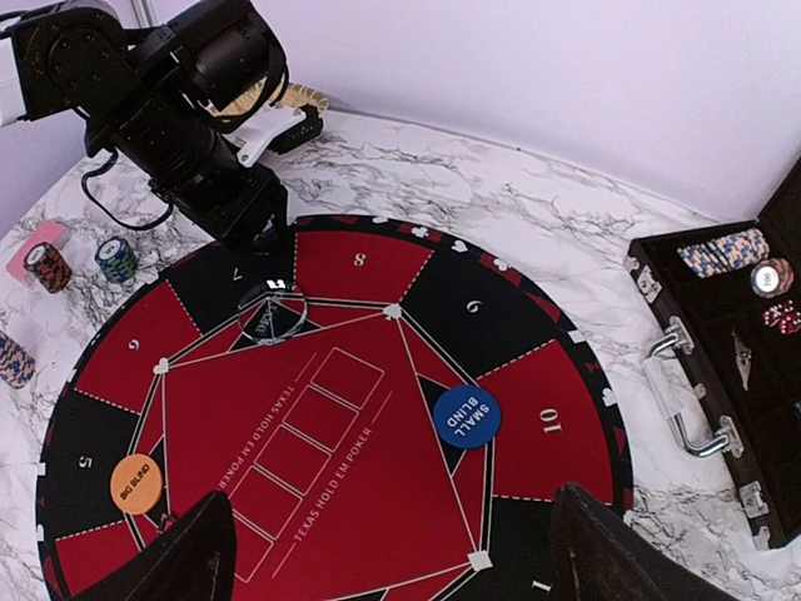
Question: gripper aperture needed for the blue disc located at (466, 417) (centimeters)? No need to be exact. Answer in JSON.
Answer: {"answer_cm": 5}

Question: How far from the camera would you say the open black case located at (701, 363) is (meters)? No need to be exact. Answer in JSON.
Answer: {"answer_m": 0.28}

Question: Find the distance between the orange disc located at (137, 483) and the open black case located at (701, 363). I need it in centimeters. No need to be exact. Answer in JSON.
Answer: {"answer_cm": 45}

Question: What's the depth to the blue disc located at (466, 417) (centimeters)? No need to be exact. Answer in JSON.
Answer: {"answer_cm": 30}

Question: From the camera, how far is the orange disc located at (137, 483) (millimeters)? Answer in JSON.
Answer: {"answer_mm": 267}

